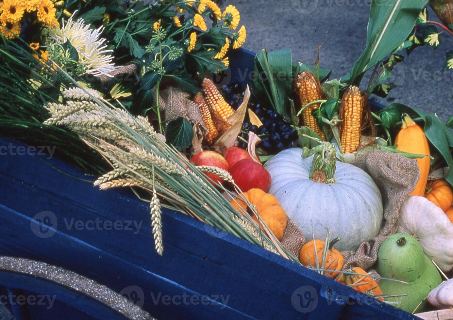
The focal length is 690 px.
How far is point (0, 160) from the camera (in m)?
1.03
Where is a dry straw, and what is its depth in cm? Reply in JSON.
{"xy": [155, 168], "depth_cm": 97.5}
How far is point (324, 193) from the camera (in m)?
1.21
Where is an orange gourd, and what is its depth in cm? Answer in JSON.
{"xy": [415, 146], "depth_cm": 133.2}
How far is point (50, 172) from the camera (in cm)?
101.0
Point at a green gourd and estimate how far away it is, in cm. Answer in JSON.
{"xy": [406, 270], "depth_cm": 110.8}
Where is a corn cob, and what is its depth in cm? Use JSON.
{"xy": [309, 97], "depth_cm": 138.1}
